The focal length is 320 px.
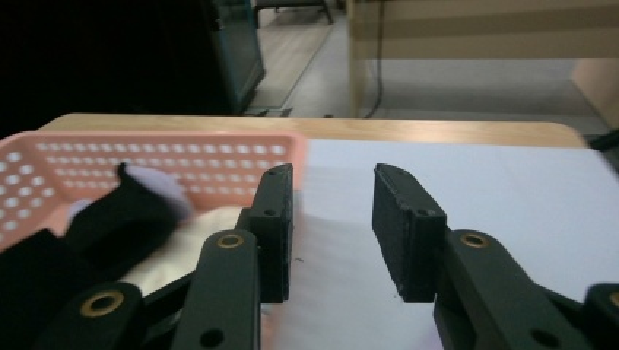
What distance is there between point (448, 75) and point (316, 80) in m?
0.82

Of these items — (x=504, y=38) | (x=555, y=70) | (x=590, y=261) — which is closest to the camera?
(x=590, y=261)

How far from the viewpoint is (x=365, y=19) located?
1.30 m

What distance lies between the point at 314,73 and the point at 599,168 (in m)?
1.98

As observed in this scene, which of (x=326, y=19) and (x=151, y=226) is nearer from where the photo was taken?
(x=151, y=226)

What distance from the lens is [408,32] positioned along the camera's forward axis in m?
1.29

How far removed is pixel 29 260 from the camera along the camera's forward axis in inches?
7.07

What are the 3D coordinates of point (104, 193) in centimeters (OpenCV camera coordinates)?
(-21.3, 1.9, 32.8)

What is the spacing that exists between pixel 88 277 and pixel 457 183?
30.0cm

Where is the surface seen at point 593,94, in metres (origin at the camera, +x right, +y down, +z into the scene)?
(1.362, -0.386, 1.509)

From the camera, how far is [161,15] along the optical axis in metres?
1.26

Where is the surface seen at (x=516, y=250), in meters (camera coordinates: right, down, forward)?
(0.157, 0.057, 0.238)

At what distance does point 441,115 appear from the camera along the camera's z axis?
1616mm

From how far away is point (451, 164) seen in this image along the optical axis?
0.32m

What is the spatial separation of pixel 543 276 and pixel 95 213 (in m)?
0.34

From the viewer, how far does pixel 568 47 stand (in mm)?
1192

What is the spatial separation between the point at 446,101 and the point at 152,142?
5.673 feet

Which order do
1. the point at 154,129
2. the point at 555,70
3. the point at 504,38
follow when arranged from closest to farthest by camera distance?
1. the point at 154,129
2. the point at 504,38
3. the point at 555,70

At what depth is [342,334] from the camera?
20.8 centimetres

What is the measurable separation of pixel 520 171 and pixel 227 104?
4.658 ft

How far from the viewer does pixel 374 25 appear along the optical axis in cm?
130.5

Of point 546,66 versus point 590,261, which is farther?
point 546,66

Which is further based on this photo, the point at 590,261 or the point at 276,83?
the point at 276,83
